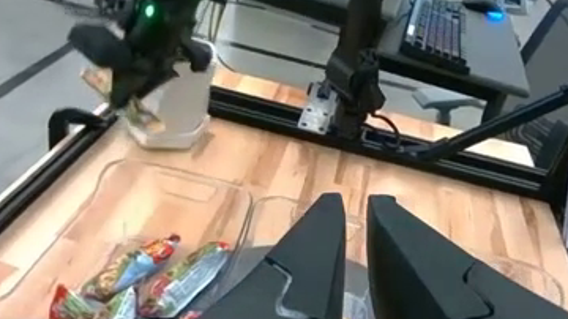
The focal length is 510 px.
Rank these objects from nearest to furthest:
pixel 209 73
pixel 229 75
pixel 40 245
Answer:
pixel 40 245 < pixel 209 73 < pixel 229 75

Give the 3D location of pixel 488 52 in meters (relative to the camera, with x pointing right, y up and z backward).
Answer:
(0.525, 0.274, -1.269)

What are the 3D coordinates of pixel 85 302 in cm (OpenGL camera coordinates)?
(-18.9, -13.6, -50.7)

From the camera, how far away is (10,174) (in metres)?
1.930

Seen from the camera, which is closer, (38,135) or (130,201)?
(130,201)

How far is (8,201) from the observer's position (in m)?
0.627

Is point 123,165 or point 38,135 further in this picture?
point 38,135

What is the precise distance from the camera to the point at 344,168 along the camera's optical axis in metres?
0.819

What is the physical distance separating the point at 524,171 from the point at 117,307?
69.6 cm

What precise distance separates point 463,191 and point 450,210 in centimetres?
6.4

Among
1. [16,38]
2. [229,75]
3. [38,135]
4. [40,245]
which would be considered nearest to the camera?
[40,245]

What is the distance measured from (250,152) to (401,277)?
0.738 m

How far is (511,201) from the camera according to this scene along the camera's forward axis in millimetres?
821

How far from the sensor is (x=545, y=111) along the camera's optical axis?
0.765 meters

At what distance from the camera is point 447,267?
7.1 centimetres

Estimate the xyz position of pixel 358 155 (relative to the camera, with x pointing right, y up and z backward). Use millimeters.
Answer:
(128, 8, -866)

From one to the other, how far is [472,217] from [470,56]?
0.598 m

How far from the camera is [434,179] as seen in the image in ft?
2.751

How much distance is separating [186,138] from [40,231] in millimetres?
258

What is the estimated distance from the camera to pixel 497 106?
115.4 cm

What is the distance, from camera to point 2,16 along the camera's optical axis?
297.1 cm

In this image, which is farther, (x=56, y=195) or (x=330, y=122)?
(x=330, y=122)

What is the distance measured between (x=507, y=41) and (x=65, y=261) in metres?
1.246
